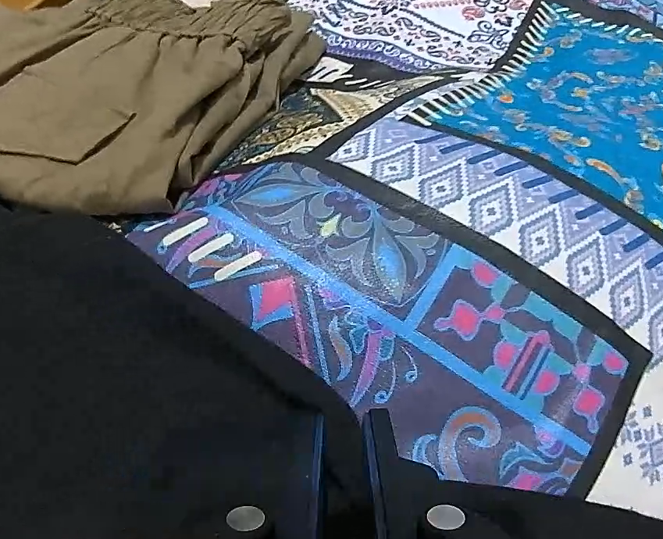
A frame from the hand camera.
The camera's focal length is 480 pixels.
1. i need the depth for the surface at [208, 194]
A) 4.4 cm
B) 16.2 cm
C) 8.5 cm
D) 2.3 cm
B
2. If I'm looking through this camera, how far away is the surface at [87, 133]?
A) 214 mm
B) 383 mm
A
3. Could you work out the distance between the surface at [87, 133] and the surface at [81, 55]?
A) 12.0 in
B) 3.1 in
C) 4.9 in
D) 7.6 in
B
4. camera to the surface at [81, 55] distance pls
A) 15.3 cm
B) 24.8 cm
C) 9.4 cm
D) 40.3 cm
B
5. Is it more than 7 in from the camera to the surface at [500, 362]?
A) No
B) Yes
A
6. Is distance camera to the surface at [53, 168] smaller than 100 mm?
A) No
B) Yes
A
